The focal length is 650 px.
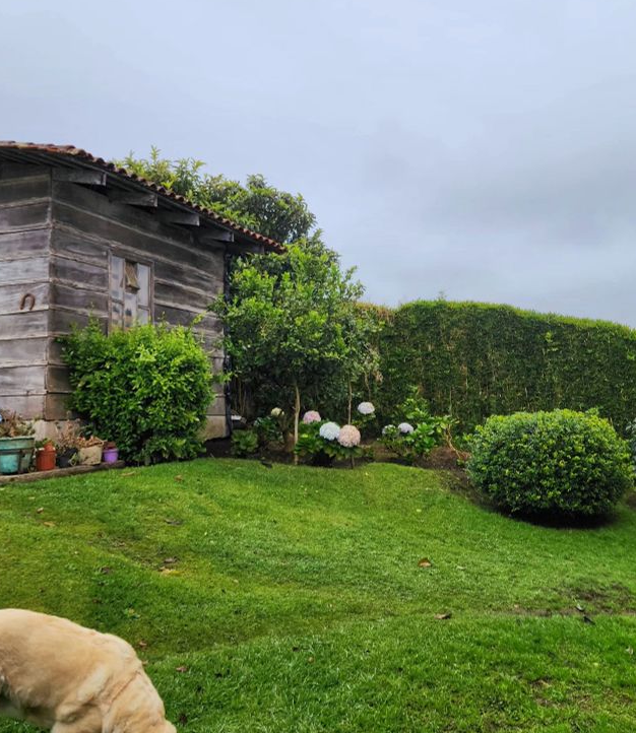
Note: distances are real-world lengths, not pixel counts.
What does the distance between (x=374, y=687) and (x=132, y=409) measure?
6.49 m

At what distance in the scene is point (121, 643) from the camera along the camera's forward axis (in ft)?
8.89

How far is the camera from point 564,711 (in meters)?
3.82

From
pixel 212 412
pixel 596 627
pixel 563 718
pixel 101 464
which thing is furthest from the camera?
pixel 212 412

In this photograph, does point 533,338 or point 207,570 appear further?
point 533,338

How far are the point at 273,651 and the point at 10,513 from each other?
151 inches

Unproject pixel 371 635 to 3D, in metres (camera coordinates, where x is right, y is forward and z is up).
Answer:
(0.37, 4.57, -1.86)

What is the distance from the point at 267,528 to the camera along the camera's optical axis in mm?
7247

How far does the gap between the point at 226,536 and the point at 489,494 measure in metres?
4.82

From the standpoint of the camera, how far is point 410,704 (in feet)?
12.2

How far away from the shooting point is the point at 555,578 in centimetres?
680

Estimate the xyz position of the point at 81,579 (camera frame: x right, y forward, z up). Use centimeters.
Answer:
(-185, 511, -167)

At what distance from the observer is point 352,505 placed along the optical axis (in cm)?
898

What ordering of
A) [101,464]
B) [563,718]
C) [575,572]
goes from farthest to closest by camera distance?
[101,464]
[575,572]
[563,718]

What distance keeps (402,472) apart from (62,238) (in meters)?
6.50

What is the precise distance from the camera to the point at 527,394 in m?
13.8

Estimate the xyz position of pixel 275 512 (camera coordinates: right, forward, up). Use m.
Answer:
(-0.51, 7.95, -1.77)

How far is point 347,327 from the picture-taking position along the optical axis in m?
11.8

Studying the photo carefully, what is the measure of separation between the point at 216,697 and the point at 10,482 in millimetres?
5576

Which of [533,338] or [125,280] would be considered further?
[533,338]

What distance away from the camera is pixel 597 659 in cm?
456

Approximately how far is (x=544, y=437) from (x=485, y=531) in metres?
1.93

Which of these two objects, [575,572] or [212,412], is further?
[212,412]
